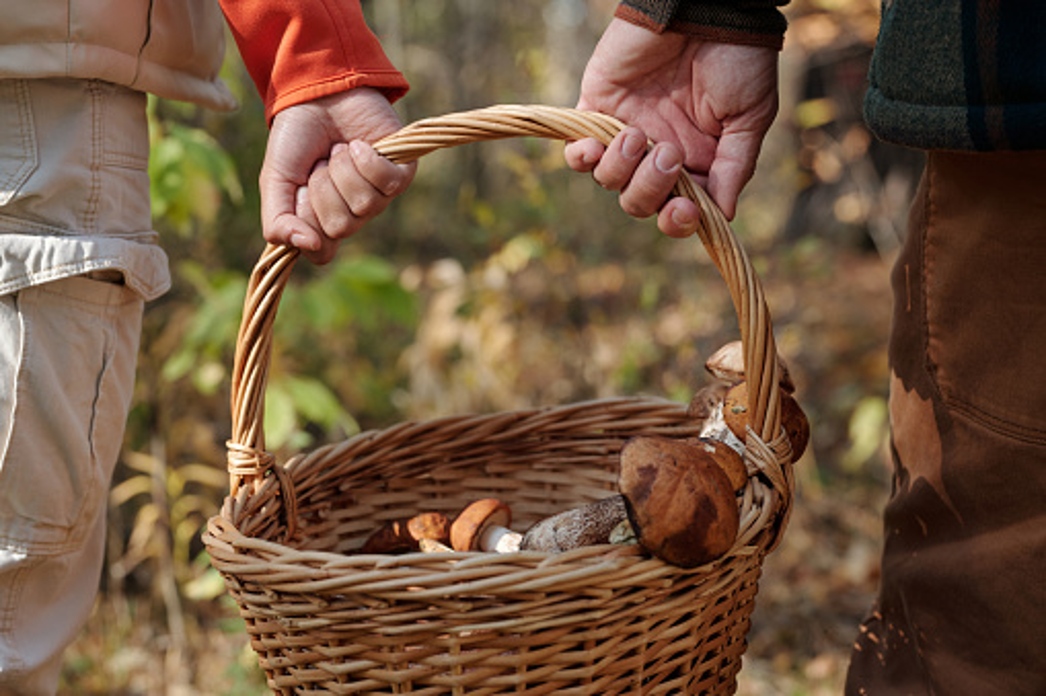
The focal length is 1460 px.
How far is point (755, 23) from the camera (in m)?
0.86
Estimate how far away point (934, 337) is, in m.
0.79
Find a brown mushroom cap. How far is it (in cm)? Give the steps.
Position in the image: (677, 501)
Endpoints: (633, 438), (718, 557)
Apparent size = sqrt((718 - 633)^2 + (557 - 438)^2) = 146 px
Actual size ≈ 7.5 cm
Distance = focal length * actual size / apparent size = 1460 * 7.5 / 146 = 75.0 cm
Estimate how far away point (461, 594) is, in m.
0.73
